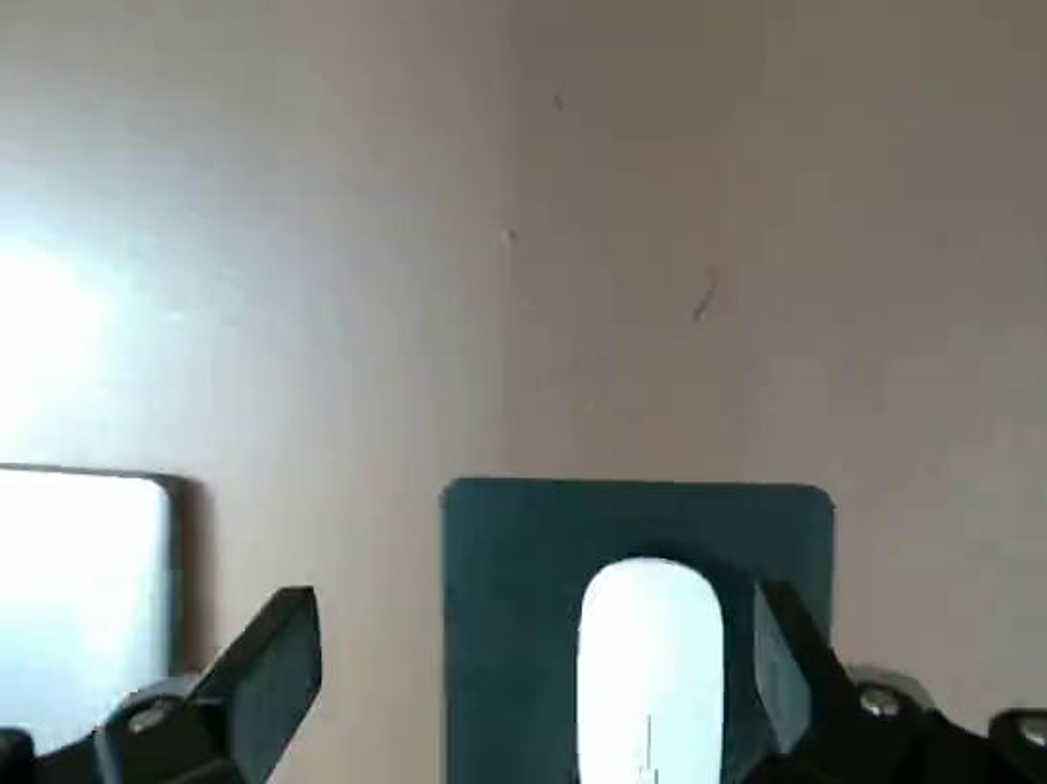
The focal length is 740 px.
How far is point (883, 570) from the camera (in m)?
0.309
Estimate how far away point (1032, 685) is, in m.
0.306
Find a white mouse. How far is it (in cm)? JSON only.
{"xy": [651, 612], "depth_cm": 28.4}
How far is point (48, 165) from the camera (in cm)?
33.3
